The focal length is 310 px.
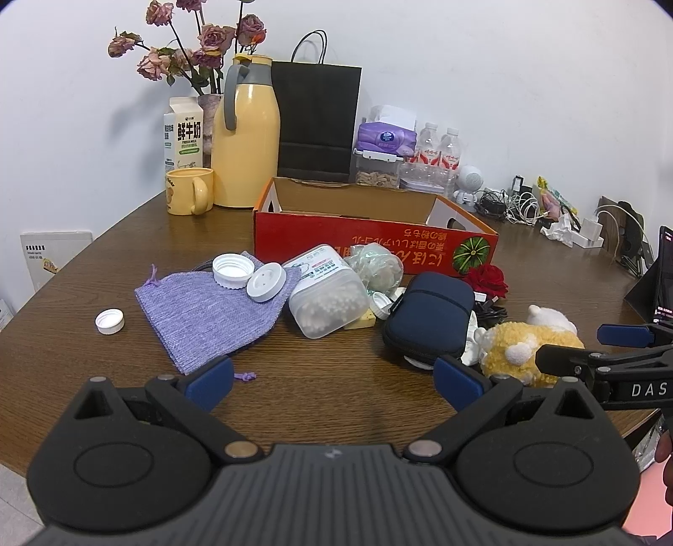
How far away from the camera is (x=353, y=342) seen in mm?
276

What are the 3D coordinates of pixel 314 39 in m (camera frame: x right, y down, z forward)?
(-0.052, -0.623, 0.635)

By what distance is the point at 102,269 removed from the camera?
33.1 cm

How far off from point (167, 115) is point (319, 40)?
0.426 m

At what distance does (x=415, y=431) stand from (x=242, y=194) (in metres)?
0.520

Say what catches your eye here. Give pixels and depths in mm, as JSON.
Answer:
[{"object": "purple pouch", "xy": [210, 311], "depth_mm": 245}, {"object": "yellow thermos", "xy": [246, 147], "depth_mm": 533}, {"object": "small white cap", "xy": [109, 321], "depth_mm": 234}, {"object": "round wooden table", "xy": [105, 252], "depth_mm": 374}, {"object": "milk carton", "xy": [183, 130], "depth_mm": 562}, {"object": "mug", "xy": [189, 198], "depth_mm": 514}]

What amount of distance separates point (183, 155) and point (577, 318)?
2.600 feet

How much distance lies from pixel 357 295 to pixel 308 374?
0.080m

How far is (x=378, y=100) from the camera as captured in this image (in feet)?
2.395

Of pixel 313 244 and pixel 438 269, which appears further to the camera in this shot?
pixel 438 269

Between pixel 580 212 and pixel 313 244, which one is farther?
pixel 580 212

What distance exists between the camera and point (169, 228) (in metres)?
0.469

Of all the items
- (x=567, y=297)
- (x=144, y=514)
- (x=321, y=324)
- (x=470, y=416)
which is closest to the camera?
(x=144, y=514)

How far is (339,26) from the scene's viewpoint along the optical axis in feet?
2.032

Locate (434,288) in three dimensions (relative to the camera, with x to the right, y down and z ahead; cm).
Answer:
(9.8, 0.8, 29.5)

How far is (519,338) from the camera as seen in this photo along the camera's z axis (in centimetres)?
21.6

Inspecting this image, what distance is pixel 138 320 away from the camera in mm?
260

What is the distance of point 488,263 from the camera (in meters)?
0.381
